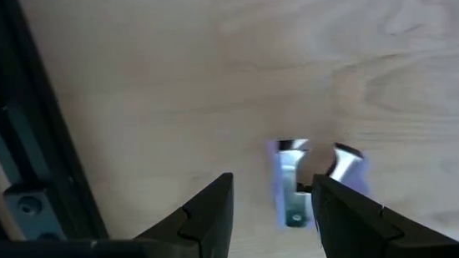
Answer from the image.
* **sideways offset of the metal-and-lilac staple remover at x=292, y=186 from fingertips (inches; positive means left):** -0.5
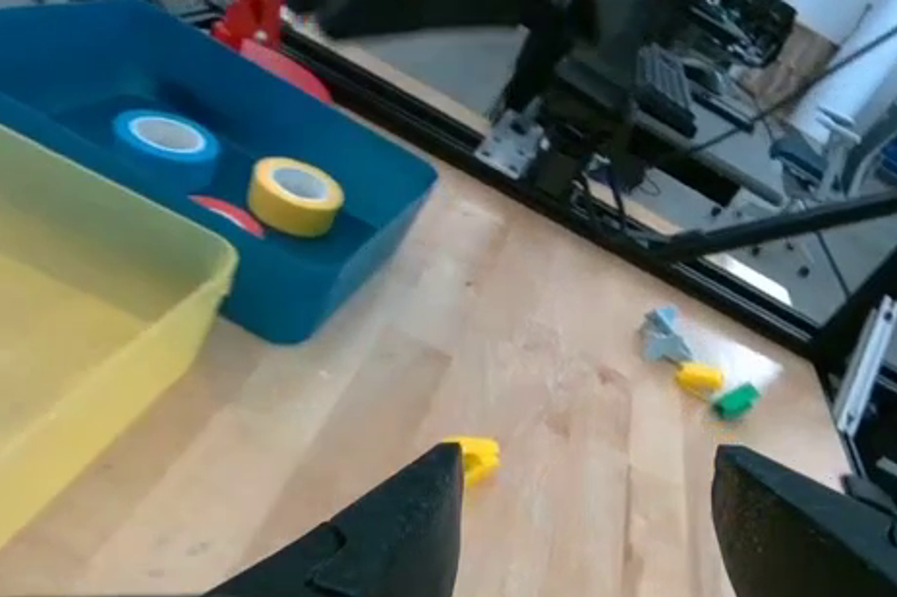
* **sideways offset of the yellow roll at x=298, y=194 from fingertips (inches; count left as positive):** +6.8
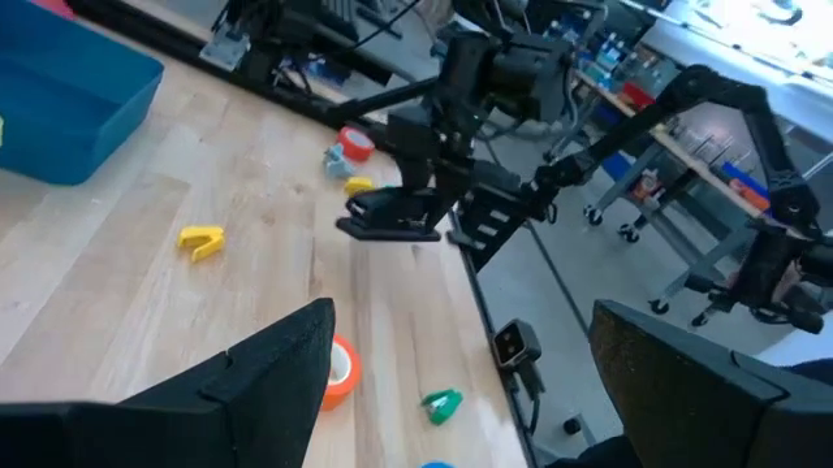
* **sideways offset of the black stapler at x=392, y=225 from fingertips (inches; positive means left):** +1.5
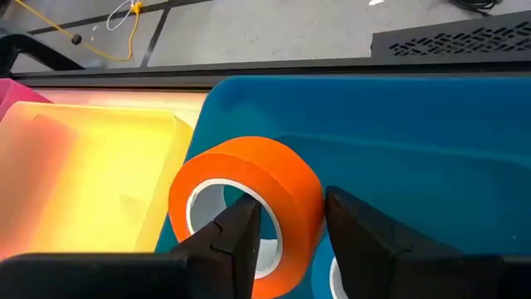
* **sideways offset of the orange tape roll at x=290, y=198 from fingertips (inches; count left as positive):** +0.1
